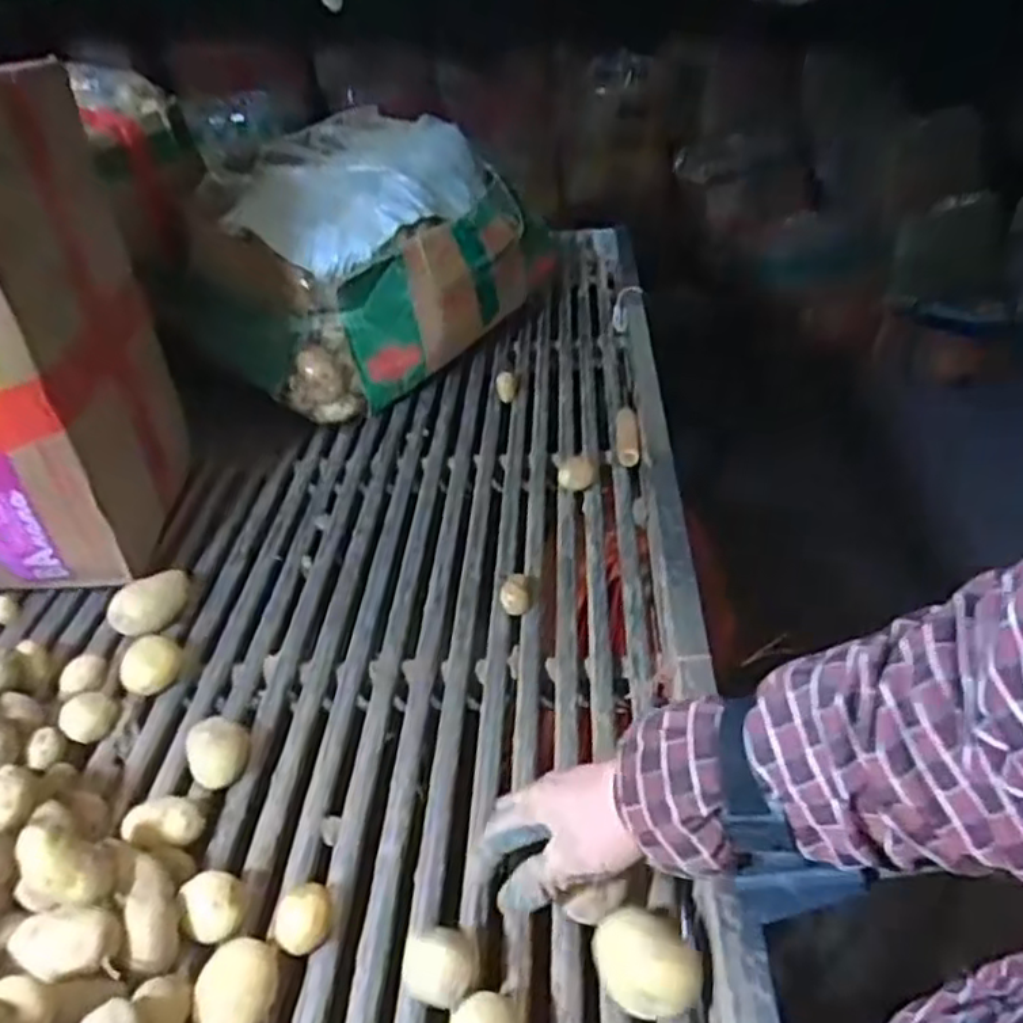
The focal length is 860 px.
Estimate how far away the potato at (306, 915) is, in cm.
54.9
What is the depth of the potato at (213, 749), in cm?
65.6
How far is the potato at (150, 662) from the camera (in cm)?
72.7
